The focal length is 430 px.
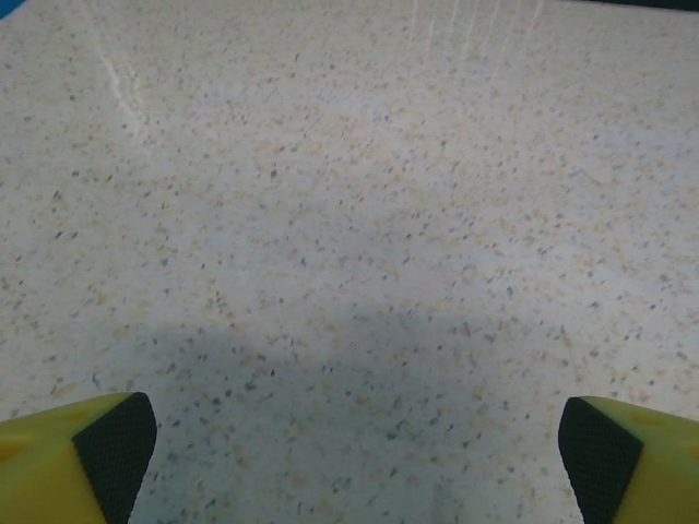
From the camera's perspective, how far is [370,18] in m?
0.322

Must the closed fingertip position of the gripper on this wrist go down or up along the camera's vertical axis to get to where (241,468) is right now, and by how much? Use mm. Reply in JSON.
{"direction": "down", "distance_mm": 34}

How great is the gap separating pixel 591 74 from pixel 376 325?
0.809ft

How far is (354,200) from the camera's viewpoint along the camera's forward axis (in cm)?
21.1

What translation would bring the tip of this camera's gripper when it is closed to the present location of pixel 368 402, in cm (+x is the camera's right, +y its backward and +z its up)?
(0.6, -6.0, -1.7)

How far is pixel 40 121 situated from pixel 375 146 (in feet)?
0.620

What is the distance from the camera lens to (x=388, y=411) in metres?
0.152

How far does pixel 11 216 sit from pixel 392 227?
179mm

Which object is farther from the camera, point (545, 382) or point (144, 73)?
point (144, 73)

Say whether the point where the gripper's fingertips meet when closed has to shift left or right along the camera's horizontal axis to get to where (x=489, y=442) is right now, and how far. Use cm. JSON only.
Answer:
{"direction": "right", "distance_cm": 4.7}

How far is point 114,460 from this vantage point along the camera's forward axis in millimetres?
79

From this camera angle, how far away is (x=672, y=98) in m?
0.274

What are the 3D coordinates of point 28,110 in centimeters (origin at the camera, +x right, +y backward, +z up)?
(-18.4, -24.2, 8.7)

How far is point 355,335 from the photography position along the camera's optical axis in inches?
6.64

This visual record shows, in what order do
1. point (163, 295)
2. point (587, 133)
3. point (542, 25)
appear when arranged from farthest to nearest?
point (542, 25)
point (587, 133)
point (163, 295)

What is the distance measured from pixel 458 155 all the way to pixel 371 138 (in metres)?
0.049

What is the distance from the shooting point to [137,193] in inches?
8.19

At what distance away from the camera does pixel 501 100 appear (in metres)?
0.265

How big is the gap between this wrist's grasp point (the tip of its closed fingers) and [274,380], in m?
0.070

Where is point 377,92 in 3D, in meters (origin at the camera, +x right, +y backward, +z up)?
(0.017, -0.265, 0.106)

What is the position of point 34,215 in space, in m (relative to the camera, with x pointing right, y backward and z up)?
(-0.148, -0.198, 0.022)

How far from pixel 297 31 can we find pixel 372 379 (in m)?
0.261

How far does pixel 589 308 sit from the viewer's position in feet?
0.590

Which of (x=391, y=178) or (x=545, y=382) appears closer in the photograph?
(x=545, y=382)

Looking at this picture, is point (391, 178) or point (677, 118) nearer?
point (391, 178)

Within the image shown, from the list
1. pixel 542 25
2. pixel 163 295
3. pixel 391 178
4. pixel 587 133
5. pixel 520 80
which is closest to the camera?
pixel 163 295

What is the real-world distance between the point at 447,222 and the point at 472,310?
4.9cm
